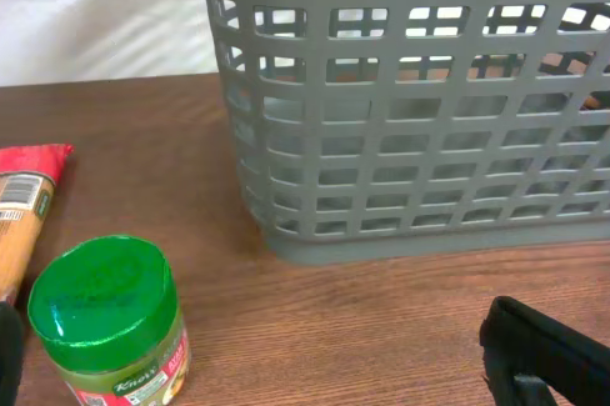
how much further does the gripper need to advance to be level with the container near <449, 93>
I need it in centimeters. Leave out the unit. 12.8
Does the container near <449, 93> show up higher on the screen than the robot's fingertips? yes
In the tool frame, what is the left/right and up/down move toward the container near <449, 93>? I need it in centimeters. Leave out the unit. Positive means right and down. [8.6, -2.4]
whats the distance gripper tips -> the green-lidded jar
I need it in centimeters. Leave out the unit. 12.0
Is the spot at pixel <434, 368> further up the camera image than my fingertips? no
